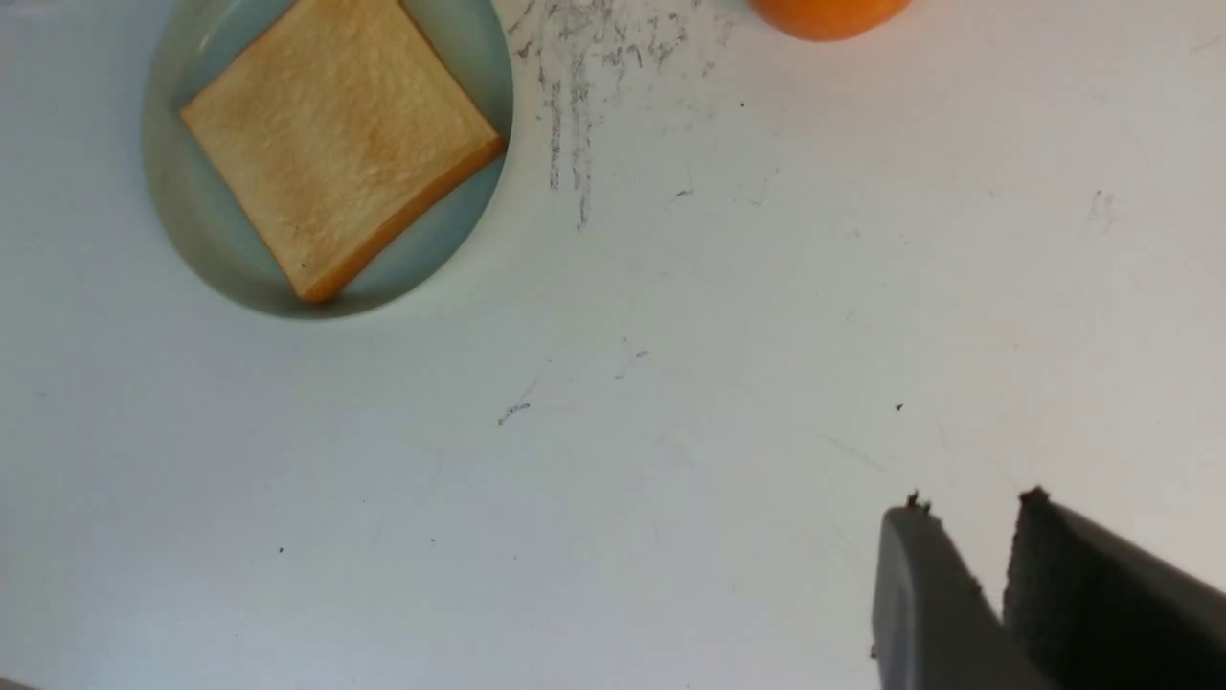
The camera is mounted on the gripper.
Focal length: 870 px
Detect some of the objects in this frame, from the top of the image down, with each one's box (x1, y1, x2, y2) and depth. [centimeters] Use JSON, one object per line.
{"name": "slice of bread", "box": [180, 0, 505, 303], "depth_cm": 38.9}
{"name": "light blue plate", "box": [143, 0, 513, 319], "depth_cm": 41.7}

